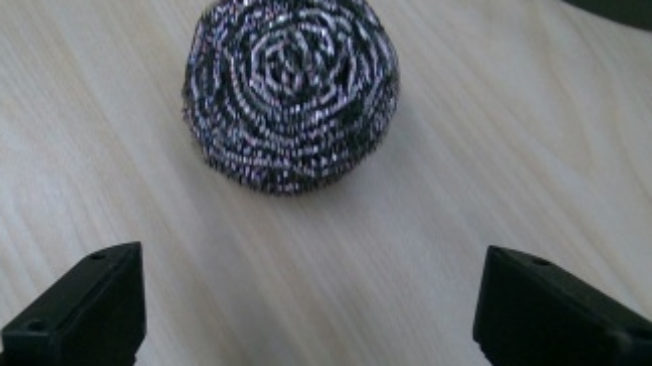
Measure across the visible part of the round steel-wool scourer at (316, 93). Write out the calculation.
Actual size ≈ 5.7 cm
Opposite edges: (184, 93), (397, 93)
Size in the image = 397 − 184 = 213 px
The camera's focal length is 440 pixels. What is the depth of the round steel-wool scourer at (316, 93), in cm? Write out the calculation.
Distance from the camera = focal length × actual size ÷ size in the image = 440 × 5.7 ÷ 213 = 11.8 cm
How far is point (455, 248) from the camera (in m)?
0.143
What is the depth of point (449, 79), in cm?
15.0
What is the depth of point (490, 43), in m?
0.152
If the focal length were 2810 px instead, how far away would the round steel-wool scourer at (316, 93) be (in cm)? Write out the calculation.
Distance from the camera = focal length × actual size ÷ size in the image = 2810 × 5.7 ÷ 213 = 75.2 cm
